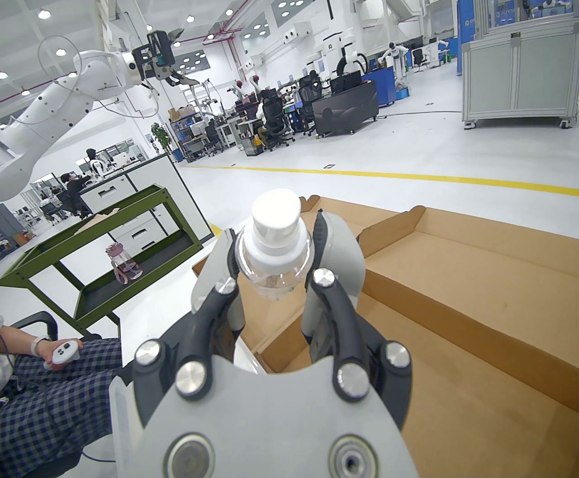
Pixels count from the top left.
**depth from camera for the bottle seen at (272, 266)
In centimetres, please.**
approximately 9.5 cm

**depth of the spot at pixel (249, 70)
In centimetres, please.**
approximately 620.4 cm

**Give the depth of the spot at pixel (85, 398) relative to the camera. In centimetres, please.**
approximately 47.6 cm

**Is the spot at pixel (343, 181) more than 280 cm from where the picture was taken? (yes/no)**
no

